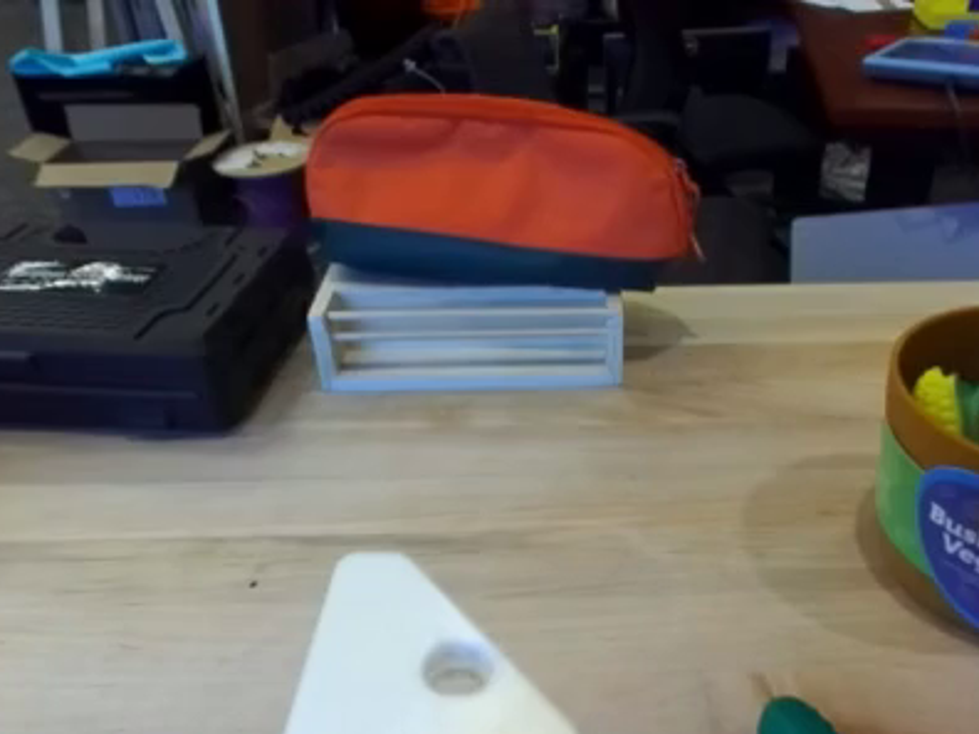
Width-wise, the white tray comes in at 6 cm.
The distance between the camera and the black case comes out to 48 cm.
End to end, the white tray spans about 18 cm.
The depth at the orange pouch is 51 cm.
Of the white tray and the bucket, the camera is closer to the bucket.
